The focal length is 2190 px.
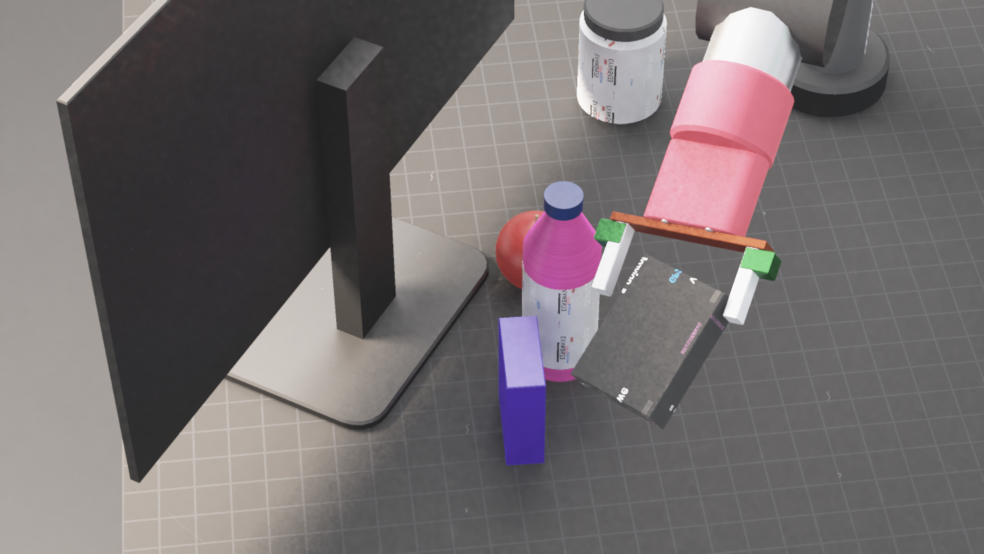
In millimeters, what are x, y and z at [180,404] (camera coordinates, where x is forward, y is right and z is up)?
(1586, -225, -92)

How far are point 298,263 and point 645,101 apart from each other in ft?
1.40

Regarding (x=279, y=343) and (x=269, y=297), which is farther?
(x=279, y=343)

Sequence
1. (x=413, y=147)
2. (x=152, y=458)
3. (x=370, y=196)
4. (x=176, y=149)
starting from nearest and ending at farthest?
1. (x=176, y=149)
2. (x=152, y=458)
3. (x=370, y=196)
4. (x=413, y=147)

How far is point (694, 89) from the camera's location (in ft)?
4.95

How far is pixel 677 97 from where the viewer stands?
201.0 cm

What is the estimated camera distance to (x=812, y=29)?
1505mm

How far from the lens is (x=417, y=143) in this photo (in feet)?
6.46

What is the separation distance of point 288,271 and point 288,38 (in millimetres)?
213

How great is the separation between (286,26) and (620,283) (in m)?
0.44

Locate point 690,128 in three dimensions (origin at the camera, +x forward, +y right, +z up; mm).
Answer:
(1497, 136, 102)

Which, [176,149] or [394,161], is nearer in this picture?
[176,149]

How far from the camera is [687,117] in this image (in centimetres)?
150.1

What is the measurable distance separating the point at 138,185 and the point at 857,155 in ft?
2.54

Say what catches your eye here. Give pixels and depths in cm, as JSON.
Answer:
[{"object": "bottle", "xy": [561, 280], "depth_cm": 168.5}, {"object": "jar", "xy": [621, 59], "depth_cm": 192.2}]

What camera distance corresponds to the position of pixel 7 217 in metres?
3.04

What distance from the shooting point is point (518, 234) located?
1803 millimetres

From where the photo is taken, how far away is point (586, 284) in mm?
1697
